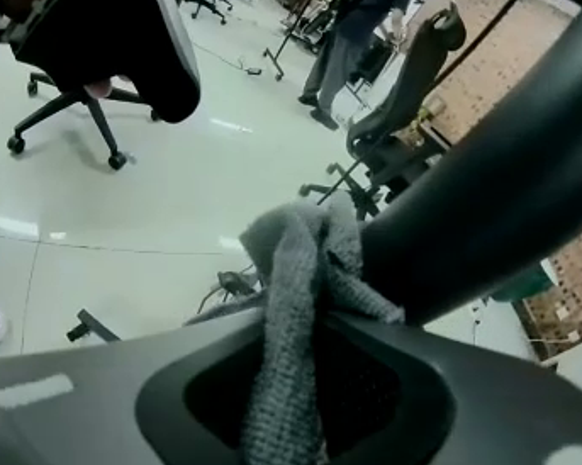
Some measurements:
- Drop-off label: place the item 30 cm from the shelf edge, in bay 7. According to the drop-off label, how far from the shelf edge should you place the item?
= The item should be placed 30 cm from the shelf edge.
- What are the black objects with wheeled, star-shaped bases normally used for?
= They are office chairs, normally used for sitting on.
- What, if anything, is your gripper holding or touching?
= It seems to be touching a grey knitted cloth.
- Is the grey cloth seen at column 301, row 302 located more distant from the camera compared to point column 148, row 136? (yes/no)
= No
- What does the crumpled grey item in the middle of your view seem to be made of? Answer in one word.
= Fabric
